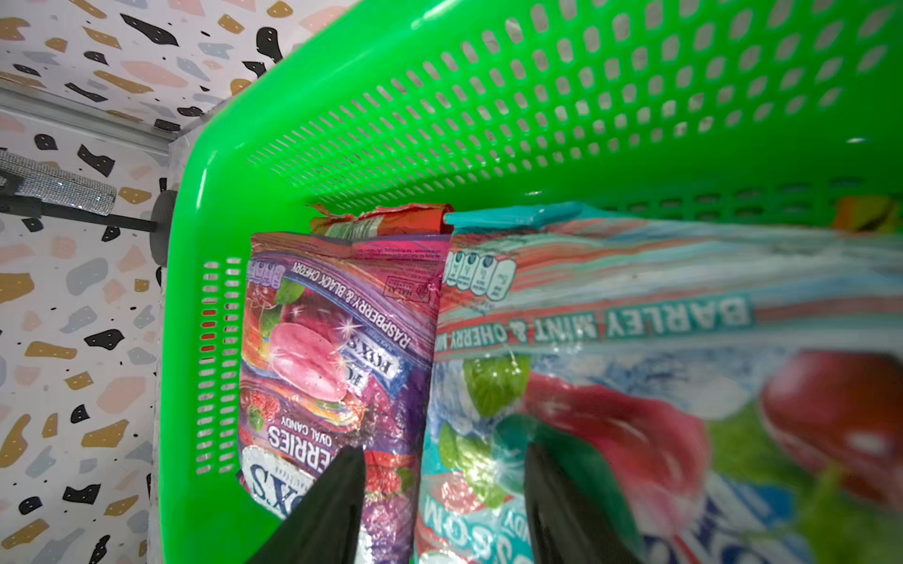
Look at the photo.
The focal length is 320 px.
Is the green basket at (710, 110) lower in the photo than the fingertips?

no

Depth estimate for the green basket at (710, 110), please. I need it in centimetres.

10.3 cm

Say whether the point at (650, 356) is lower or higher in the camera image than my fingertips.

higher

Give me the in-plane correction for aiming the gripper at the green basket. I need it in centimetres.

right by 8.5 cm and up by 8.8 cm

